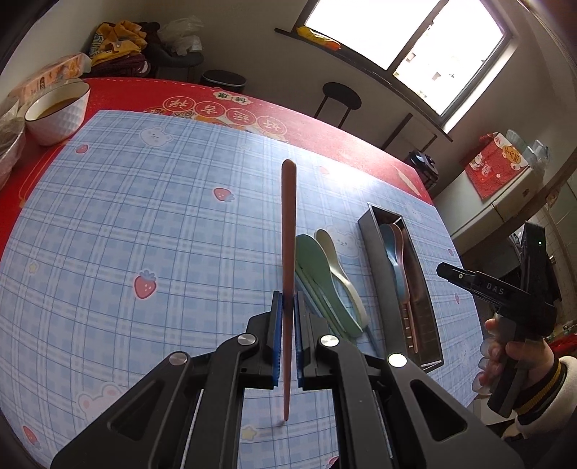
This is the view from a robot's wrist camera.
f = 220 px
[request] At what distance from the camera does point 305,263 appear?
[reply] 10.6 inches.
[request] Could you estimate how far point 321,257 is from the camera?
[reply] 10.4 inches.
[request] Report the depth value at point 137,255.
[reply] 7.8 inches.
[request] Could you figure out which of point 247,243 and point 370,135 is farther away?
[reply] Point 370,135.
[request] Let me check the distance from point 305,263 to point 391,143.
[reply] 61.5 inches.
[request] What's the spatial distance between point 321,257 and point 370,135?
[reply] 56.7 inches.
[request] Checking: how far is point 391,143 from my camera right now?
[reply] 55.7 inches.
